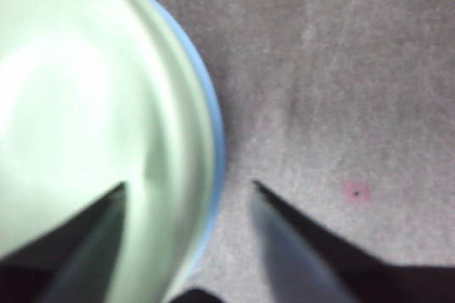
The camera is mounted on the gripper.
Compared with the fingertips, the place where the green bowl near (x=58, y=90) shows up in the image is higher.
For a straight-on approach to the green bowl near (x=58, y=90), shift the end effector 6.2 cm to the left and 1.9 cm up.
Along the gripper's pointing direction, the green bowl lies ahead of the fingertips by 5.7 cm.
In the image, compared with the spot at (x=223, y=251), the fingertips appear higher.
